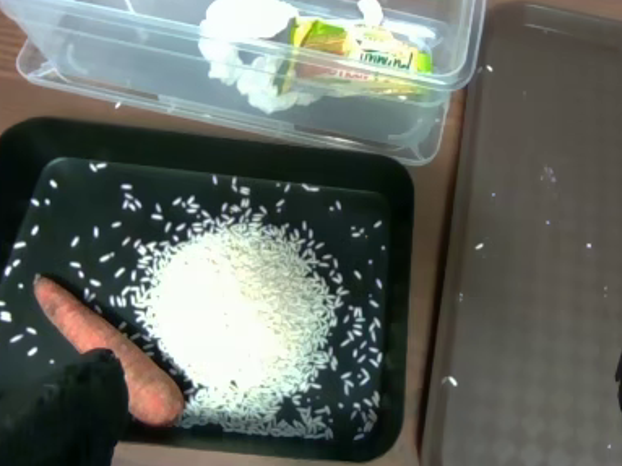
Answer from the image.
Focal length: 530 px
[request] If the end effector travels 9 cm straight along where it's pointed, does it stop short of the orange-brown stick at (155, 395)?
[reply] Yes
[request] Left/right offset of the orange-brown stick at (155, 395) with respect to the end effector? (Unit: cm) Reply in plain English.
[reply] To line the gripper up with the orange-brown stick at (155, 395), it needs to move 11.9 cm left.
[request] How big is the gap between the gripper tips and the black tray at (46, 153)? (Unit: cm) Reply in plain English.
[reply] From the end effector fingertips to the black tray at (46, 153) it is 35.9 cm.
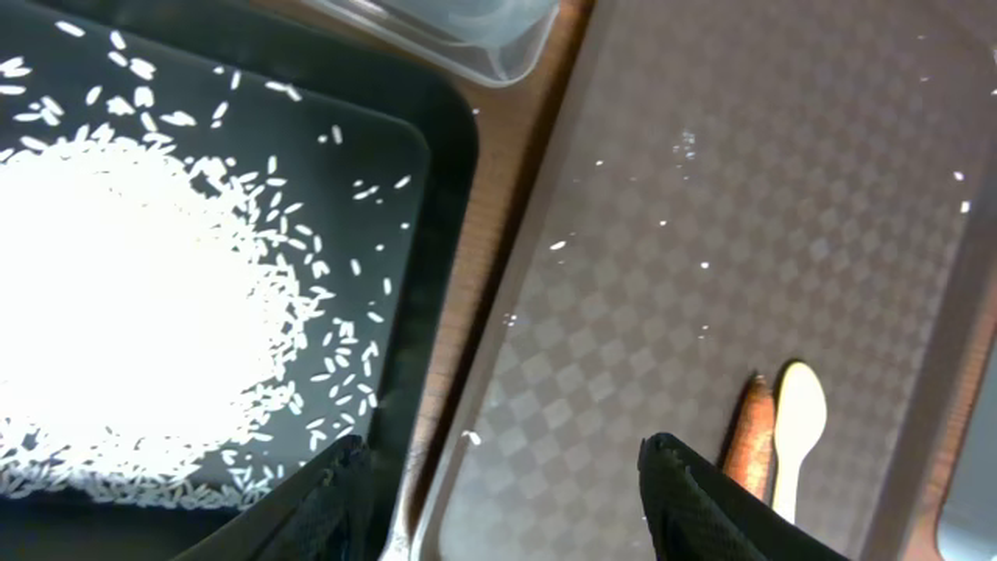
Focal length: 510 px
[request] If the end effector travels 30 cm straight along where it's pointed, does it stop short of the black tray at (365, 88)?
[reply] No
[request] Left/right offset of the black tray at (365, 88) with respect to the end effector? (Unit: cm) Reply in plain English.
[reply] To line the gripper up with the black tray at (365, 88), it needs to move 5.0 cm left.
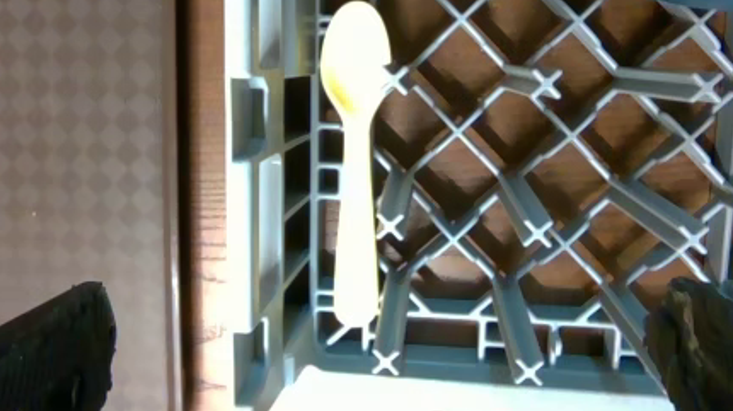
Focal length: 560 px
[request] If the end effector travels 40 cm straight along where it's pointed, does it stop short of the spoon at (355, 57)?
[reply] No
[request] Left/right offset of the spoon at (355, 57) with respect to the end effector? (Unit: cm) Reply in plain English.
[reply] To line the gripper up with the spoon at (355, 57), it needs to move 1.0 cm left.
